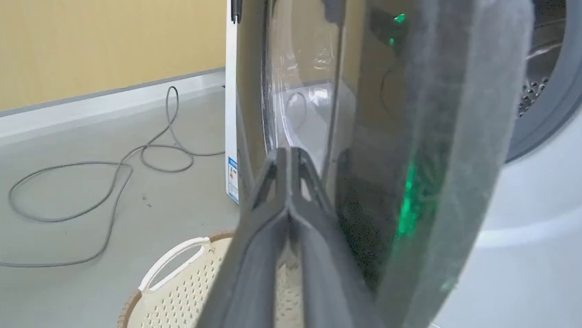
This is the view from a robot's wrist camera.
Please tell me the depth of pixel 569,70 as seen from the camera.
27.3 cm
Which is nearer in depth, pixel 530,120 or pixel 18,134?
pixel 530,120
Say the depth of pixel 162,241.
69.5 cm
